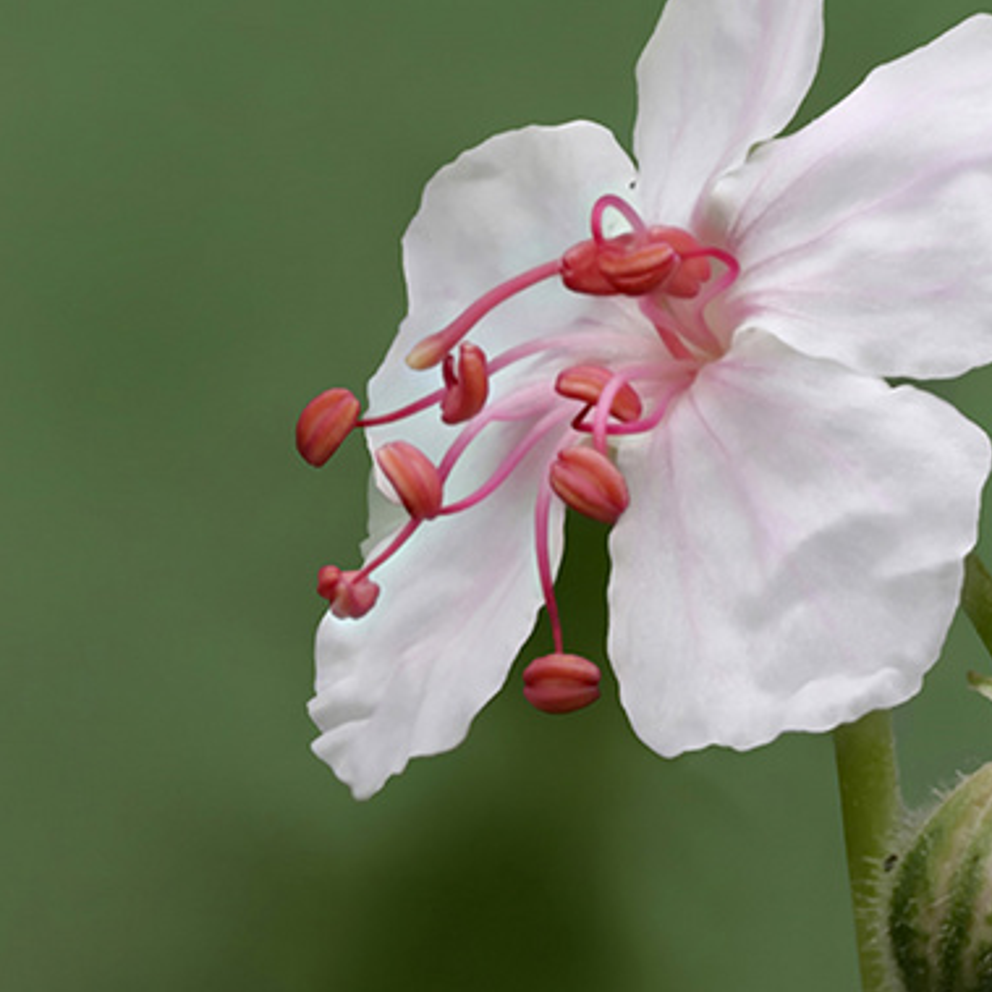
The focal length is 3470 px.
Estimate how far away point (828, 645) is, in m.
0.090
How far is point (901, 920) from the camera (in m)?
0.092
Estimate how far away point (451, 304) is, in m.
0.103
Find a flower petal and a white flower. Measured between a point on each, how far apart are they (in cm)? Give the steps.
Flower petal: at (789, 550), depth ≈ 9.1 cm
White flower: at (713, 375), depth ≈ 9.6 cm
Offset in the image plane ≈ 0.5 cm
Depth offset = 9.6 − 9.1 = 0.5 cm
Total distance = √(offset in the image plane² + depth offset²) = √(0.5² + 0.5²) = 0.7 cm
